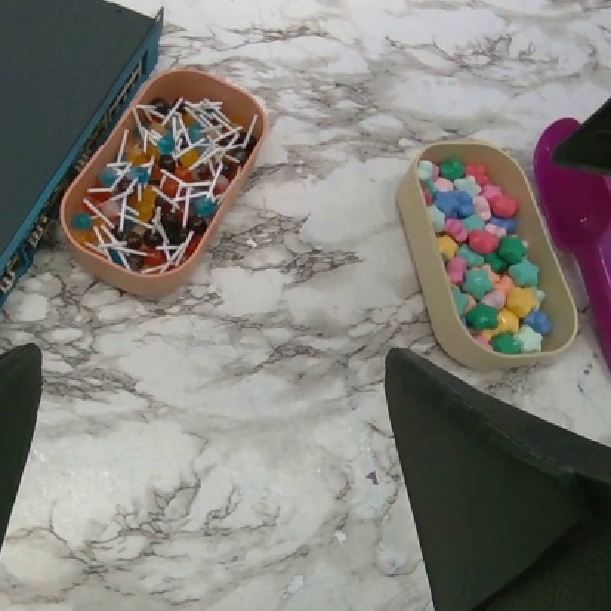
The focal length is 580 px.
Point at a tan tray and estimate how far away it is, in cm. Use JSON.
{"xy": [451, 333], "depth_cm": 43.0}
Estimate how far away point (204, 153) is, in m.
0.456
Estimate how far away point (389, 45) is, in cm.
58.6
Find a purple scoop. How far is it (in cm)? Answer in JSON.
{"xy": [583, 203], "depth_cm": 49.0}
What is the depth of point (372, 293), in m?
0.462
